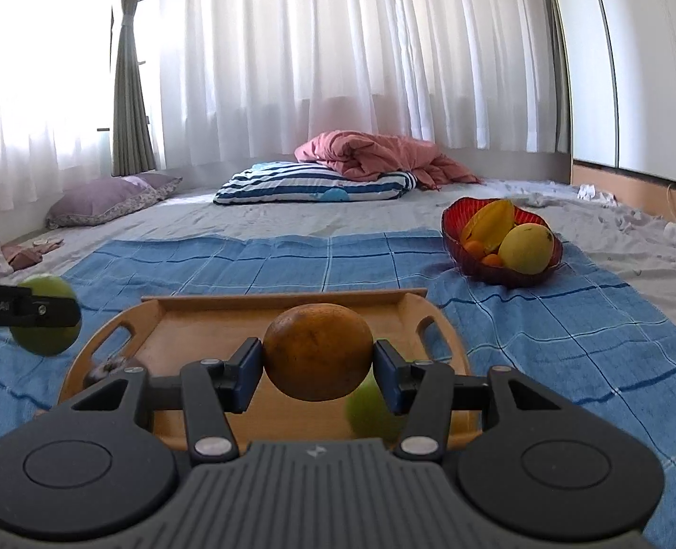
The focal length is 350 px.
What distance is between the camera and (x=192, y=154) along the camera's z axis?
5.503 feet

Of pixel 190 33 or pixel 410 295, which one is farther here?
pixel 190 33

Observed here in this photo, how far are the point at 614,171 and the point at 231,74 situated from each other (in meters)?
1.822

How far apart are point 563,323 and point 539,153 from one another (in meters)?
1.590

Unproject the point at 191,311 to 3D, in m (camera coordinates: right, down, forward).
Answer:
(-0.190, 0.050, 0.432)

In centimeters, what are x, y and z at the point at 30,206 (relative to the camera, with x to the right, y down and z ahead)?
(-124.6, -26.3, 101.4)

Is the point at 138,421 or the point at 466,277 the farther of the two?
the point at 466,277

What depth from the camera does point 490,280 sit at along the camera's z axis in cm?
49.4

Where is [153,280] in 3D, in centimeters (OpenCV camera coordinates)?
(-30.2, 1.2, 52.7)

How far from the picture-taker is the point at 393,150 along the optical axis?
124.3 cm

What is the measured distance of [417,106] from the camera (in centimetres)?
153.9

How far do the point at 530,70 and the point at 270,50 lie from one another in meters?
1.342

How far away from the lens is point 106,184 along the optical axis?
50.48 inches

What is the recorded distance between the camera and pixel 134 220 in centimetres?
110.2

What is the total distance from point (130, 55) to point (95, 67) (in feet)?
0.753

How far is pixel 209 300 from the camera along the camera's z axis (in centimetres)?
43.3

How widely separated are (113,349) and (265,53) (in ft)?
5.352

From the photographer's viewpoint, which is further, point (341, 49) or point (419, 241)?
point (341, 49)

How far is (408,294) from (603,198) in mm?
1175

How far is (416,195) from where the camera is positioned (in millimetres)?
1214

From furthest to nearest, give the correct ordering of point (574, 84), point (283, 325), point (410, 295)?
point (574, 84)
point (410, 295)
point (283, 325)

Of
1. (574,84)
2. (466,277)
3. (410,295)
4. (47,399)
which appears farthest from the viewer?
(574,84)

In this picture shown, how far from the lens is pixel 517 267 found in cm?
47.4
